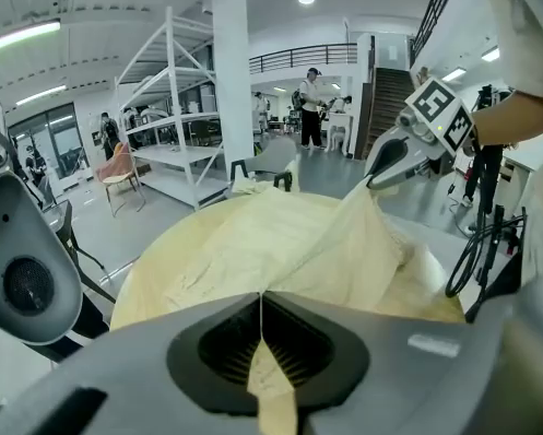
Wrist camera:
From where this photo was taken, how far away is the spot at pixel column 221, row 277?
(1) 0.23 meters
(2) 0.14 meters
(1) 0.23 meters

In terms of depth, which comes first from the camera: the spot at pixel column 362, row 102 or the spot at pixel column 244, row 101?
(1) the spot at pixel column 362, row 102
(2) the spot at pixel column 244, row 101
(2) the spot at pixel column 244, row 101

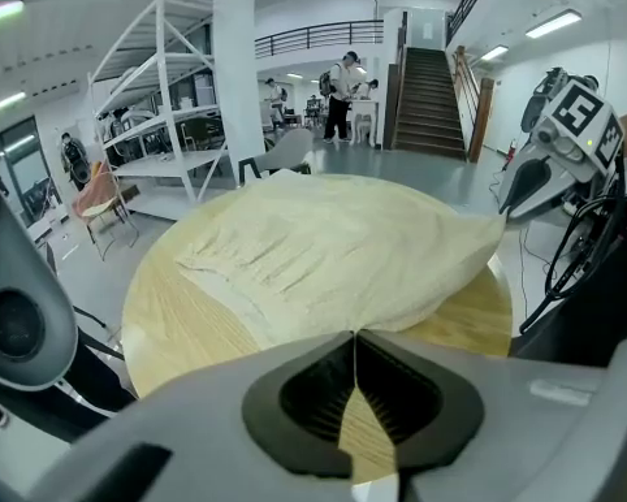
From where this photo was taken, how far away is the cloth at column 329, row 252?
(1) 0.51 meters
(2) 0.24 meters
(2) 0.24 meters

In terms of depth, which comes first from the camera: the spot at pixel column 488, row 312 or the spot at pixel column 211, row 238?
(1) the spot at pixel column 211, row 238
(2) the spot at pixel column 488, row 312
(2) the spot at pixel column 488, row 312

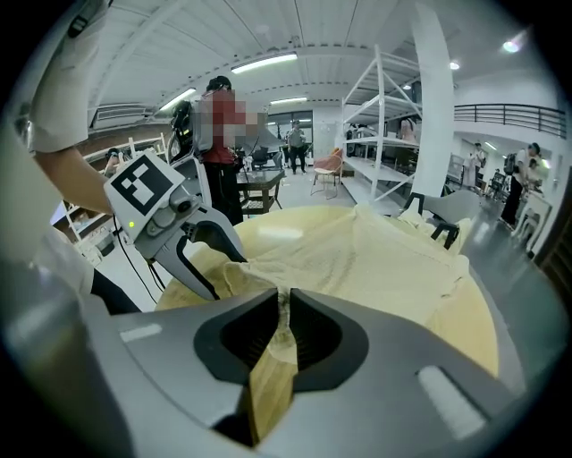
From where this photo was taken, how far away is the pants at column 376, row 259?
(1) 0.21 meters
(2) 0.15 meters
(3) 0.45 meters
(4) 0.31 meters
(1) 0.21 meters

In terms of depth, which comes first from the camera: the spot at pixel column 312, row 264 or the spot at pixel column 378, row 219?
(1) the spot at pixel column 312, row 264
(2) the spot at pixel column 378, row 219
(1) the spot at pixel column 312, row 264

